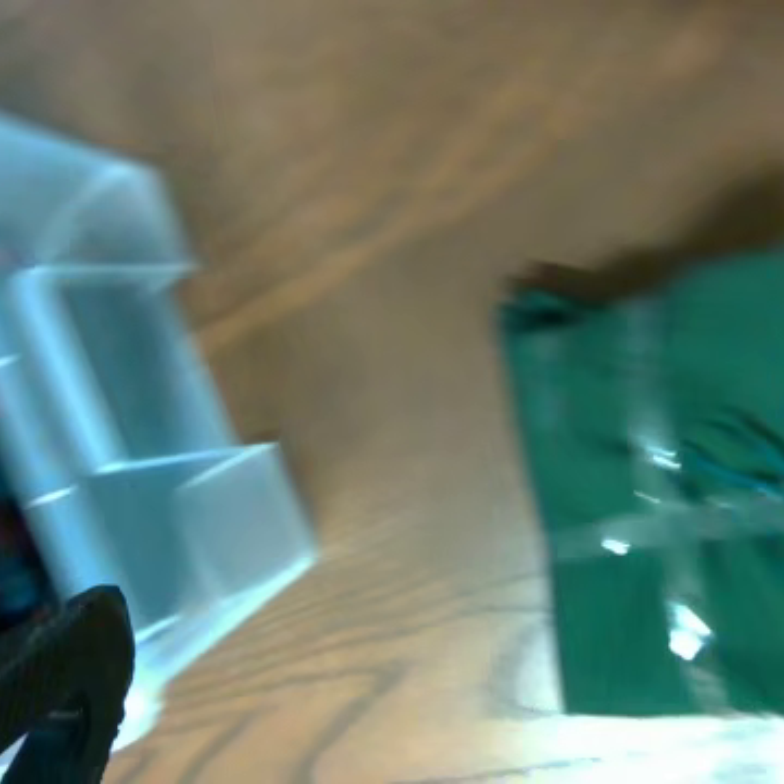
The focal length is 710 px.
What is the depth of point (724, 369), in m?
0.24
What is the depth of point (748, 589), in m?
0.24
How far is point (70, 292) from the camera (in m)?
0.30
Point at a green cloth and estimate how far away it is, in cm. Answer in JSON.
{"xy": [741, 360], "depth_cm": 24.0}
